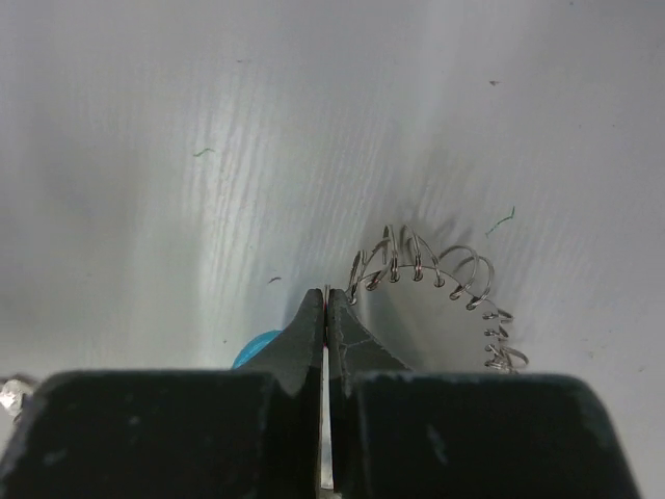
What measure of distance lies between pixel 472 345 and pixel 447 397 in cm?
17.6

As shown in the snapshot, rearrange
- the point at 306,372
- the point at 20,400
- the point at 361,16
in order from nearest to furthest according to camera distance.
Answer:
the point at 306,372 → the point at 361,16 → the point at 20,400

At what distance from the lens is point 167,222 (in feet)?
0.633

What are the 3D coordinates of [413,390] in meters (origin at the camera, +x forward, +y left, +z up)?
(0.034, -0.007, -0.012)

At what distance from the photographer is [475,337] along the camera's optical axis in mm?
195

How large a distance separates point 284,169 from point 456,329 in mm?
110

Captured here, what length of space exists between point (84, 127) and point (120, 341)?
4.36 inches

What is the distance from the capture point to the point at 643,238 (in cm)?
17.8

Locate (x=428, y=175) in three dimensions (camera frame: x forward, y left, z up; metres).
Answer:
(0.176, -0.042, 0.033)

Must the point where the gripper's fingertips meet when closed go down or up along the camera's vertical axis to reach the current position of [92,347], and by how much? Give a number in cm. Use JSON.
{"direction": "down", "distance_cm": 3.6}

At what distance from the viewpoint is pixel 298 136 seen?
175 millimetres

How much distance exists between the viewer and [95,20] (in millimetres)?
166

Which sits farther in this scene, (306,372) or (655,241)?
(655,241)

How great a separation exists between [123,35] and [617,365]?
27.4 centimetres

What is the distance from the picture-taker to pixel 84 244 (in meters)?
0.200

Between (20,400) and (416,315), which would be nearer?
(416,315)

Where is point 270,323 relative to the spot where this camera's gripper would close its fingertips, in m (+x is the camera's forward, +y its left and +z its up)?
(0.057, 0.030, -0.020)

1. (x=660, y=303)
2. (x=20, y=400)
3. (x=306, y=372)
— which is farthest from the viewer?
(x=20, y=400)

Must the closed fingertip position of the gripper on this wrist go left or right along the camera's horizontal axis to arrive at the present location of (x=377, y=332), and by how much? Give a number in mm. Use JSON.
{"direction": "right", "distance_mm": 24}

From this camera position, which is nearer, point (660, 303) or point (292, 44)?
point (292, 44)

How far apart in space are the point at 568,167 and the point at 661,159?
0.120 ft

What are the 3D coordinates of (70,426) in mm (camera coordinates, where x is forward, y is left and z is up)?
(32, 21, -14)

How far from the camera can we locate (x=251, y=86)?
170 millimetres

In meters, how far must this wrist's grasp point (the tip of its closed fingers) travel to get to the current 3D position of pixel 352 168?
0.061

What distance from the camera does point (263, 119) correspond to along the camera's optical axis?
6.85 inches

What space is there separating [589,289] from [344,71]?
0.149 meters

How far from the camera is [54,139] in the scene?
184 mm
